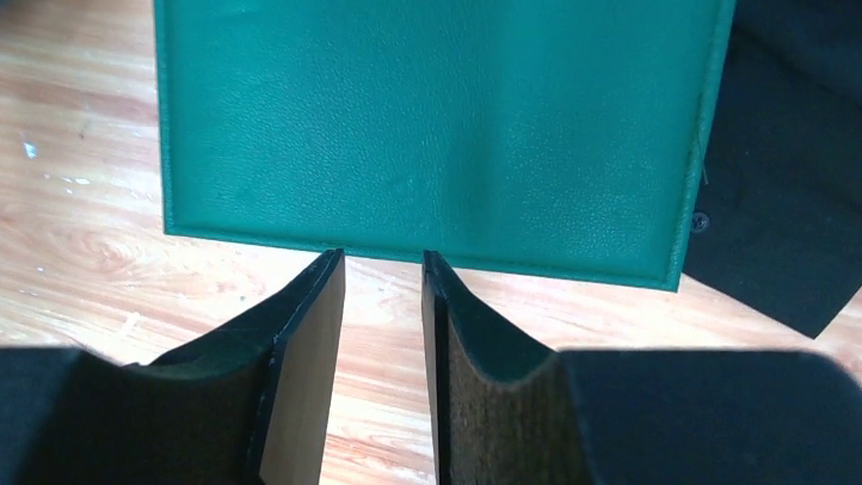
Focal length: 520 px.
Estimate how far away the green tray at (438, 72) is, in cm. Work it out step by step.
Physical size ≈ 22.3 cm
Edges: (160, 100), (713, 100)
Size in pixels = 713 - 160 = 553 px
Depth = focal length * physical size / size in pixels = 520 * 22.3 / 553 = 21.0 cm
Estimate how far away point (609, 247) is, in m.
0.205
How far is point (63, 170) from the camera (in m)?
0.341
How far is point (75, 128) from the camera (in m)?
0.332
